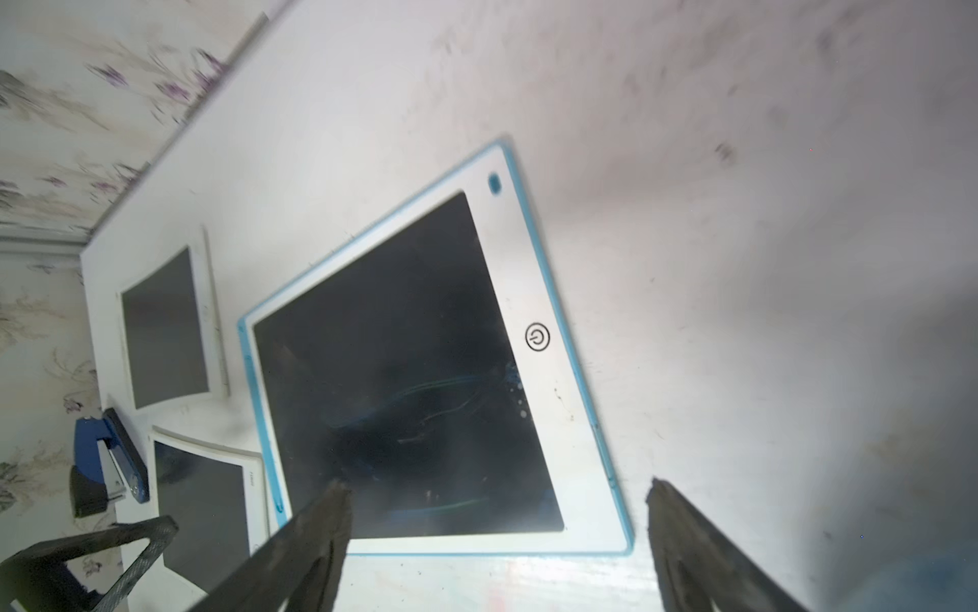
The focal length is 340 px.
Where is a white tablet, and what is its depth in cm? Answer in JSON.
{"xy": [168, 313], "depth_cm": 38.8}
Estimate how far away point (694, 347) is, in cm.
13.9
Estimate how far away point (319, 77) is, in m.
0.244
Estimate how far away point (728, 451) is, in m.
0.135
